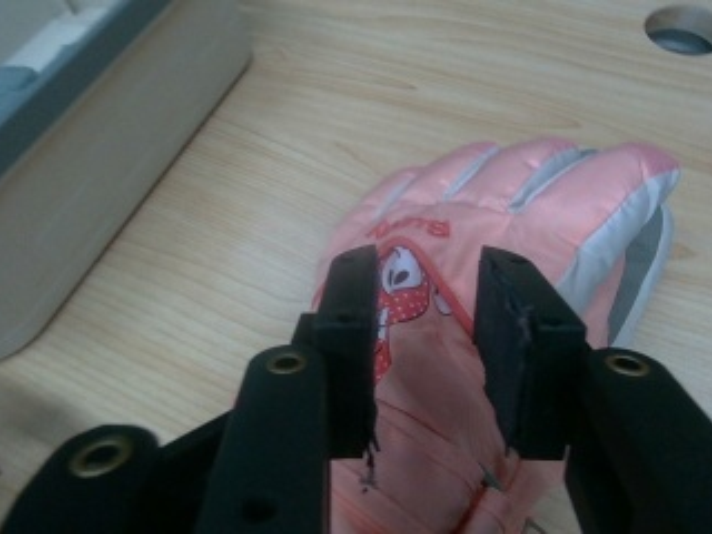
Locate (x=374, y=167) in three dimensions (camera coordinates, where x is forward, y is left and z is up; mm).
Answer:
(267, -11, 55)

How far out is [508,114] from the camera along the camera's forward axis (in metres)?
0.274

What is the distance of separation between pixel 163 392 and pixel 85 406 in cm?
3.5

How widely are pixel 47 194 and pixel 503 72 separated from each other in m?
0.253

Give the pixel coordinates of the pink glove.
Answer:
[448,328]

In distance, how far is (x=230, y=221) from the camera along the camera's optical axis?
0.859 feet

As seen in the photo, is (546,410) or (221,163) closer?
(546,410)

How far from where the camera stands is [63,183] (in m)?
0.220

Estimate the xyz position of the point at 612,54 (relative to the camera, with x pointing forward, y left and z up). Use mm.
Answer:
(288, -158, 131)

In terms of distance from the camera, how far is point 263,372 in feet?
0.223

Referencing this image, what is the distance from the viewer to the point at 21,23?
355 millimetres

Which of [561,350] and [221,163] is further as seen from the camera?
[221,163]

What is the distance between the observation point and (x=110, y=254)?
0.261 meters

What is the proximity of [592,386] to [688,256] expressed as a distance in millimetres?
195

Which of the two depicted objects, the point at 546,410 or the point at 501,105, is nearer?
the point at 546,410

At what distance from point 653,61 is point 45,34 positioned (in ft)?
1.373

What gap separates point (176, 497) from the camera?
0.062 metres

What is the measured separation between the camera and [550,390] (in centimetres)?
7.4
